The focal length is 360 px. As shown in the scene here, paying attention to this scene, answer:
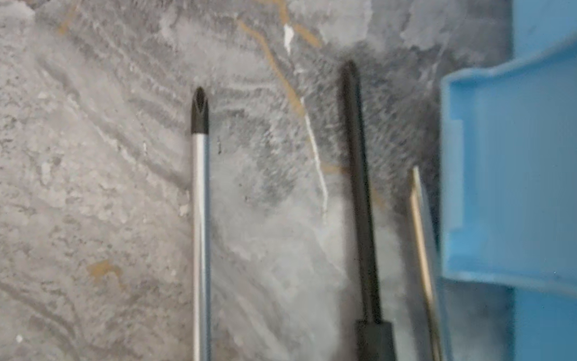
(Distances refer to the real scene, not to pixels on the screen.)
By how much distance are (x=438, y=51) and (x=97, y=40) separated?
0.319 feet

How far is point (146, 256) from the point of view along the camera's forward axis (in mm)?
94

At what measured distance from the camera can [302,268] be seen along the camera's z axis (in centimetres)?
10.3

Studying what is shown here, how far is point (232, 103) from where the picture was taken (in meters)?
0.103

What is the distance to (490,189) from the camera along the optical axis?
101 mm

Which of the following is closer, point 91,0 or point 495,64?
point 91,0

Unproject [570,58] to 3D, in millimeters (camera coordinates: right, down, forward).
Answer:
(53, -22, 88)

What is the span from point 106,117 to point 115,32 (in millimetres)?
23

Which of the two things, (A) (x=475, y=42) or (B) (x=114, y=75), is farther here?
(A) (x=475, y=42)

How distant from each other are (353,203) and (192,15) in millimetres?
68

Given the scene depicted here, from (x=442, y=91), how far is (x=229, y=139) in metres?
0.056

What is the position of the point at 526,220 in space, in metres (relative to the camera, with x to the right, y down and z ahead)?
(0.050, 0.008, 0.094)

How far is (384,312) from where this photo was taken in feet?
0.350

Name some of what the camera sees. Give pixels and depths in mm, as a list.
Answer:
- screwdriver [200, 226]: 95 mm

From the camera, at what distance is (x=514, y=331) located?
0.360 feet

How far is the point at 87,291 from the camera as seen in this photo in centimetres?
9.0

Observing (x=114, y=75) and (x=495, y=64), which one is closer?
(x=114, y=75)

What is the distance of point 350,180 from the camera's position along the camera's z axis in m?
0.108
